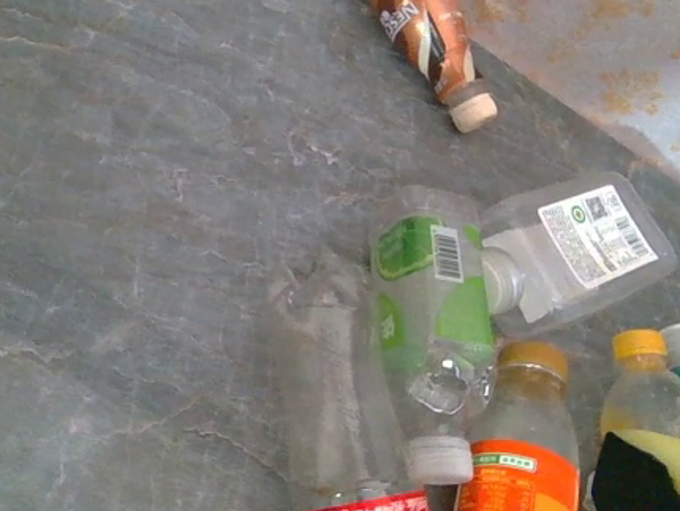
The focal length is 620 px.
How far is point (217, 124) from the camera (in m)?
0.40
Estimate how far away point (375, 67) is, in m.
0.48
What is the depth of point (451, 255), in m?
0.34
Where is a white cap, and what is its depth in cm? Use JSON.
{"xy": [437, 459], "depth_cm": 30.4}
